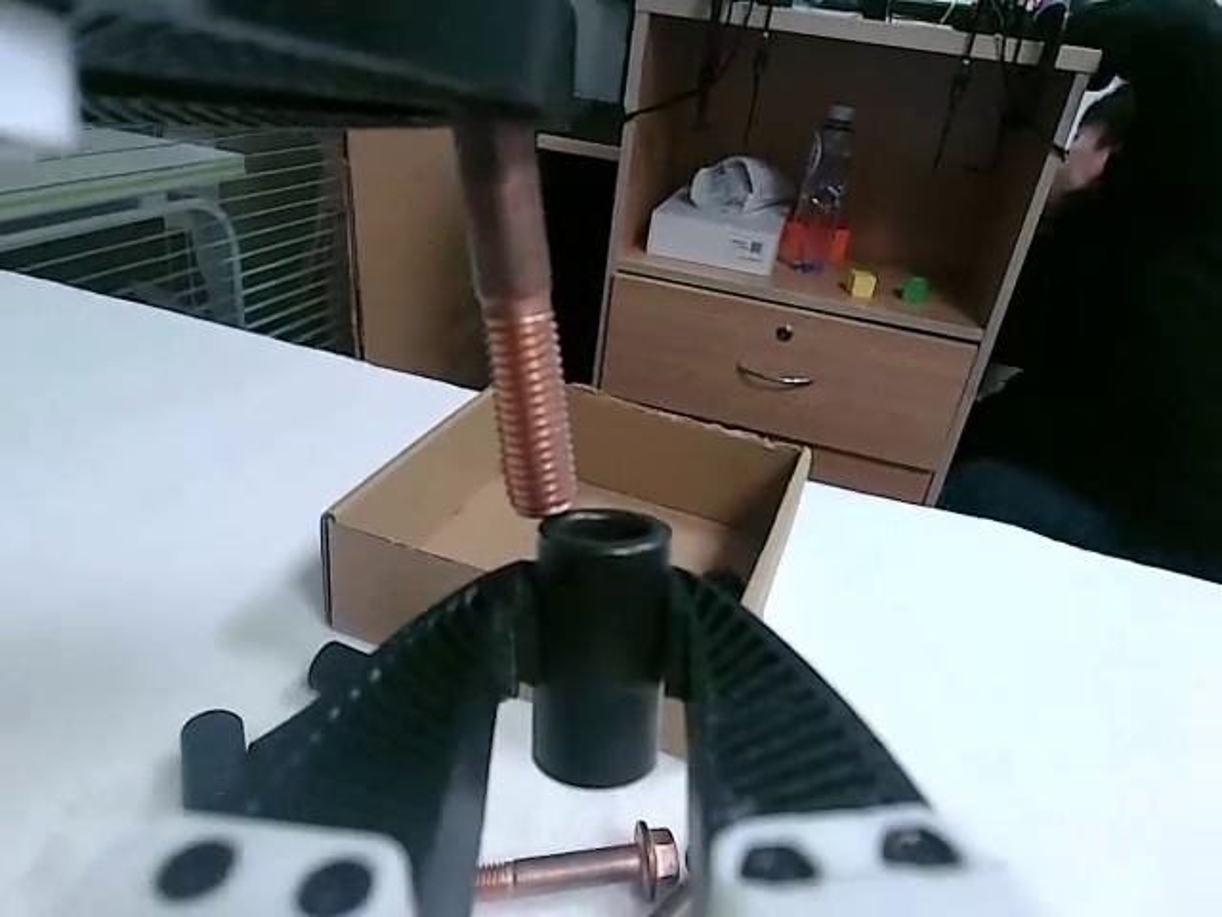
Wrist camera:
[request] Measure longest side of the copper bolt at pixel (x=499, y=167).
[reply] ~5.1 cm
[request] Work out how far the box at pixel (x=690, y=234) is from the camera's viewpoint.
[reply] ~124.1 cm
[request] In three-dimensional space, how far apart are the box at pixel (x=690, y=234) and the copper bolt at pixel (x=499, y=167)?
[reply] ~117.7 cm
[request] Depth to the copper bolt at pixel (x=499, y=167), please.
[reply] ~10.5 cm
